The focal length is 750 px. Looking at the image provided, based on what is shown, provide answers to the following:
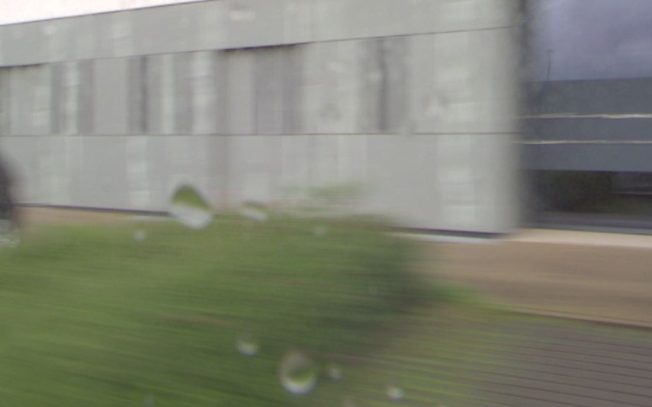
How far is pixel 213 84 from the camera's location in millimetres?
11275

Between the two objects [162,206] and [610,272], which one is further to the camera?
[162,206]

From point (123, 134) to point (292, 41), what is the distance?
3455 mm

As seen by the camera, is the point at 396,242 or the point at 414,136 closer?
the point at 396,242

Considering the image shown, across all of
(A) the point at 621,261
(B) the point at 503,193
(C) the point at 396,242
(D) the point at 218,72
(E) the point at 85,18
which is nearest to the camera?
(C) the point at 396,242

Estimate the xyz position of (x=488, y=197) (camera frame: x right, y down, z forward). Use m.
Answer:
(1.99, -0.09, 9.52)

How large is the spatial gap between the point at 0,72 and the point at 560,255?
10493 millimetres

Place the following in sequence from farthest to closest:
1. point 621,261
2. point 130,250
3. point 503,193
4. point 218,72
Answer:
point 218,72
point 503,193
point 621,261
point 130,250

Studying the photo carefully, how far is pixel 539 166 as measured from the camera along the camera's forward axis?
1023 centimetres

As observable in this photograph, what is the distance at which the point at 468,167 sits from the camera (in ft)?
31.5

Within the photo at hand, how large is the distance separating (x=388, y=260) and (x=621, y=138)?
5437 mm

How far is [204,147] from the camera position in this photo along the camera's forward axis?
37.4 feet

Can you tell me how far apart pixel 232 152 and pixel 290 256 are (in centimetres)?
692

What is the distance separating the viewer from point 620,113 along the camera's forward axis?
384 inches

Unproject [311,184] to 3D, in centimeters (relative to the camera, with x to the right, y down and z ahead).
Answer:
(-22, -26, 1061)

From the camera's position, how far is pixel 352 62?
10.2 metres

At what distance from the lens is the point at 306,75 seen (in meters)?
10.6

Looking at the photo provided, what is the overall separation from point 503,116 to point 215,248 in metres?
5.43

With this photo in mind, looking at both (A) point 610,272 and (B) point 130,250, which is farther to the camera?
(A) point 610,272

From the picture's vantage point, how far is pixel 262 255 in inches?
191

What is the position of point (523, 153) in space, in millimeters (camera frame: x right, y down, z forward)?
(2606, -652, 10239)

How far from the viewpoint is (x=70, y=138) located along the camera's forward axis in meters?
12.7

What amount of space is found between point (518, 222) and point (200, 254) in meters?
6.15
